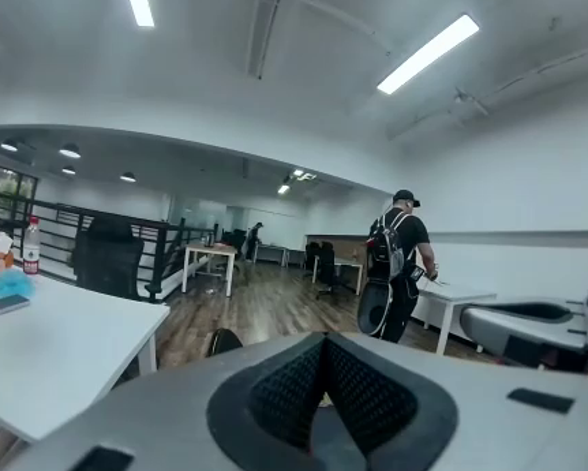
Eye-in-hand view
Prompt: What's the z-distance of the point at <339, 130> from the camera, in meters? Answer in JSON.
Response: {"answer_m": 3.151}

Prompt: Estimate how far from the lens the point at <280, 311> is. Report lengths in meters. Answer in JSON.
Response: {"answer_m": 3.013}

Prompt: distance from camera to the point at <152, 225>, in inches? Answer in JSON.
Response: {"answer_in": 101.0}

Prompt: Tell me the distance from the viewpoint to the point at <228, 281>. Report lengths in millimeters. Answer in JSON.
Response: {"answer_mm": 3501}

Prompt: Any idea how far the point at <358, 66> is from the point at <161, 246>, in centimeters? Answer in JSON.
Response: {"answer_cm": 363.2}

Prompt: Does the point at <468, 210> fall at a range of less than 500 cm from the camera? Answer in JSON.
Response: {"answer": true}

